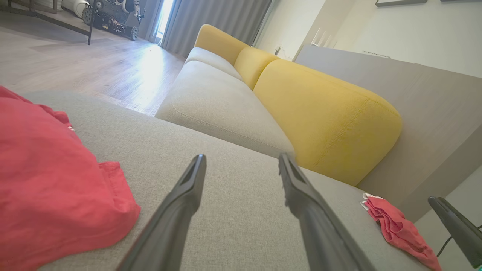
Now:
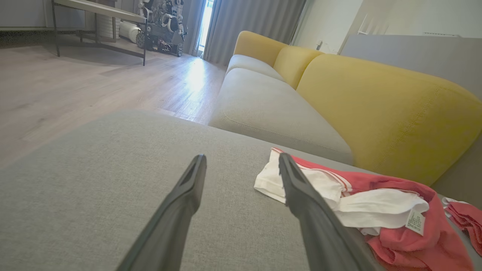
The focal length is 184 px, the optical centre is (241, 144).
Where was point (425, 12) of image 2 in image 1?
[366, 33]
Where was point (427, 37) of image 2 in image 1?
[364, 56]
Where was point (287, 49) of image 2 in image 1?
[248, 50]
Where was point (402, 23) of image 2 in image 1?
[348, 41]
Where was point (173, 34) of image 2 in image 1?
[128, 14]
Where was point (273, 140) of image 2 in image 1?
[222, 136]
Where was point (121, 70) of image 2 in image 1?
[59, 46]
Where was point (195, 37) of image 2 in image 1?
[153, 22]
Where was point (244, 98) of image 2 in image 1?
[197, 91]
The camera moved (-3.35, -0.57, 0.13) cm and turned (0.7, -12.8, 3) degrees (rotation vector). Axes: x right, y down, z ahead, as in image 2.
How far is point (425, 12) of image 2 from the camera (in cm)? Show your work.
Match in image 1: (366, 33)
Lens distortion: too large to triangulate
Depth by eye ≈ 113.2 cm
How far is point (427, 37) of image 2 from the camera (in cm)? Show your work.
Match in image 1: (364, 56)
Lens distortion: too large to triangulate
Depth by eye ≈ 87.5 cm
